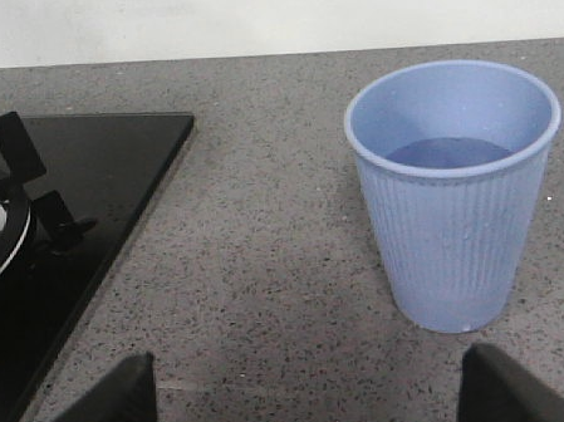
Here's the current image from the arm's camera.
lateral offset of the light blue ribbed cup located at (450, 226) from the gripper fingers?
Best guess: 5.4 centimeters to the right.
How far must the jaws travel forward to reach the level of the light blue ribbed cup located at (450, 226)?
About 11.9 centimeters.
